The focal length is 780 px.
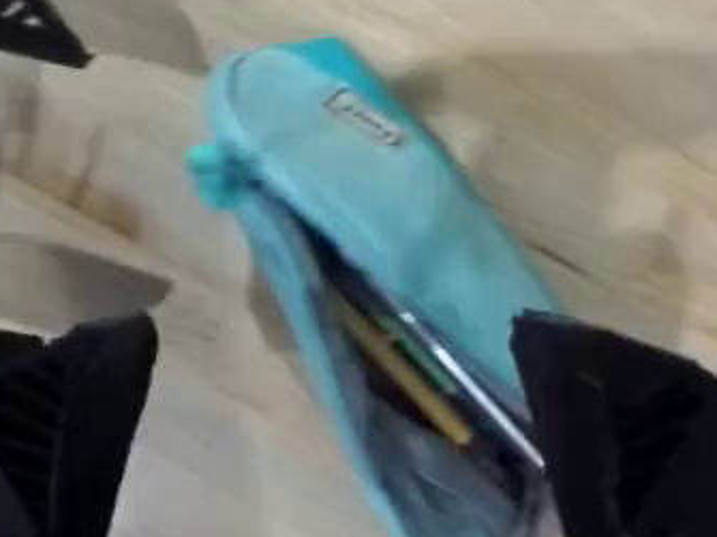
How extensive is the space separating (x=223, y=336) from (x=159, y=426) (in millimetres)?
58

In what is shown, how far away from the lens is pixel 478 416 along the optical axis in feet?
1.11

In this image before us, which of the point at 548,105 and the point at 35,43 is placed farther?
the point at 548,105

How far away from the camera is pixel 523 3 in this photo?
0.34 metres

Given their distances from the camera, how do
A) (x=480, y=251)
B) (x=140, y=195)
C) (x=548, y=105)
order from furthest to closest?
1. (x=140, y=195)
2. (x=548, y=105)
3. (x=480, y=251)

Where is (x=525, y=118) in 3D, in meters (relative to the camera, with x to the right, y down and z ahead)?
(0.073, -0.066, 0.347)

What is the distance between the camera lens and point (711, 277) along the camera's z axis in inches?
13.76

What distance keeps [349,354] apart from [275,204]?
6.9cm

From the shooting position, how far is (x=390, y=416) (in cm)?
33.6

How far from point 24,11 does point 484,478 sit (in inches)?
9.85

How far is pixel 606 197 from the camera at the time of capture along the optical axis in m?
0.35

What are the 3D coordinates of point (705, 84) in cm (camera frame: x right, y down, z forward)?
(14.6, -7.8, 33.8)

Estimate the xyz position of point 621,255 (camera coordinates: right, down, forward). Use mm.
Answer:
(116, -6, 352)

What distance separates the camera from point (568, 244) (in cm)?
35.4

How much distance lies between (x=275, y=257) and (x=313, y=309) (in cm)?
2.3

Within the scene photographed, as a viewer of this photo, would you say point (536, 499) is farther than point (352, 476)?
No

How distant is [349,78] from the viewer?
320 mm

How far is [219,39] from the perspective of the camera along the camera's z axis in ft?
1.17

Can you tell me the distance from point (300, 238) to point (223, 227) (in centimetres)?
10.0

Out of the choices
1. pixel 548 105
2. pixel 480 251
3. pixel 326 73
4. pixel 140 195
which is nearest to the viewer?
pixel 480 251

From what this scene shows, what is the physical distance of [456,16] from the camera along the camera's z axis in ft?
1.13

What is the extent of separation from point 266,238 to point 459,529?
145mm

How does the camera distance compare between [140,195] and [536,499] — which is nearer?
[536,499]
